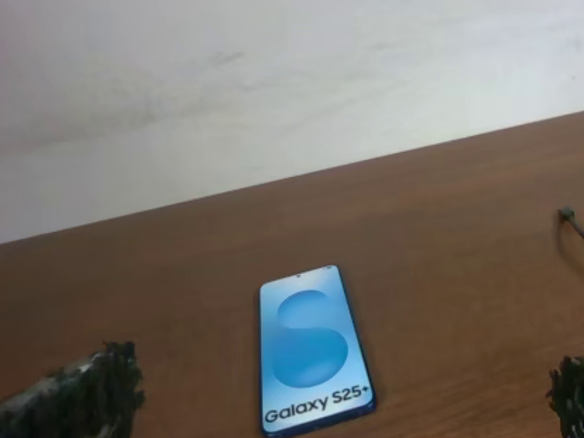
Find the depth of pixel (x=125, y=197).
About 643 mm
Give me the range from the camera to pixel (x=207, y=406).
About 331 mm
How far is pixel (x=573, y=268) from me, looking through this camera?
About 343 mm
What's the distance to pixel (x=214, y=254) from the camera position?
About 508 mm
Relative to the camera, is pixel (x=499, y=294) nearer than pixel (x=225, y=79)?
Yes
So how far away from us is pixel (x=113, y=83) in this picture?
About 574 mm
